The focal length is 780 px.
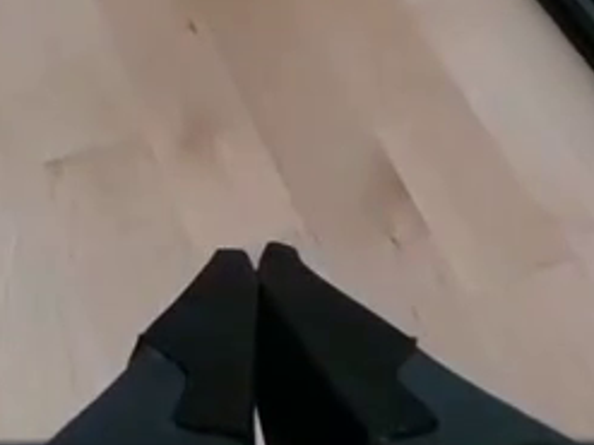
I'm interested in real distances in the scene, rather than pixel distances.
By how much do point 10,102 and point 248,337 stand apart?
0.948ft

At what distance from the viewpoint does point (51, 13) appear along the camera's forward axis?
35.7 cm

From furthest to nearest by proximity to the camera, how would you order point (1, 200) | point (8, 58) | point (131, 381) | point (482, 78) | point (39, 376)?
point (482, 78)
point (8, 58)
point (1, 200)
point (39, 376)
point (131, 381)

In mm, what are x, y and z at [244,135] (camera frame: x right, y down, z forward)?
(-24, -38, 340)

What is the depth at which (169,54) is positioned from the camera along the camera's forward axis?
355 millimetres

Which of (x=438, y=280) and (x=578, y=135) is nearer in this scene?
(x=438, y=280)

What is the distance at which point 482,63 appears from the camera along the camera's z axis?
37.5 centimetres

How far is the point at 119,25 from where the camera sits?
358mm

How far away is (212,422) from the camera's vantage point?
0.203 ft

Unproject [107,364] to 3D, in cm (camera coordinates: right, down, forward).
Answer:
(-7.1, 5.2, 28.8)

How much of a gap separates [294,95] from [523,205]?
10.7cm

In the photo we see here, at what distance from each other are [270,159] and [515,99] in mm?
117

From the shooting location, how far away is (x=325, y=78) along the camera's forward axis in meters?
0.36

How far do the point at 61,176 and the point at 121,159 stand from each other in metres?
0.03

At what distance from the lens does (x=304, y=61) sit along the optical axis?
14.27 inches

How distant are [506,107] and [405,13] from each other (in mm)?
67

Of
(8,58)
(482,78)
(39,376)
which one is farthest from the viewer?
(482,78)

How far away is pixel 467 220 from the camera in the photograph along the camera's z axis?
33.6cm

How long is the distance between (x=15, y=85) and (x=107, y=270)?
101mm

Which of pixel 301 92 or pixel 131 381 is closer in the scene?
pixel 131 381

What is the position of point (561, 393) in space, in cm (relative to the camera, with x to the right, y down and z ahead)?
(9.4, 6.1, 30.9)

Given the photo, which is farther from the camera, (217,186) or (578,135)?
(578,135)

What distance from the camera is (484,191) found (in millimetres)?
344
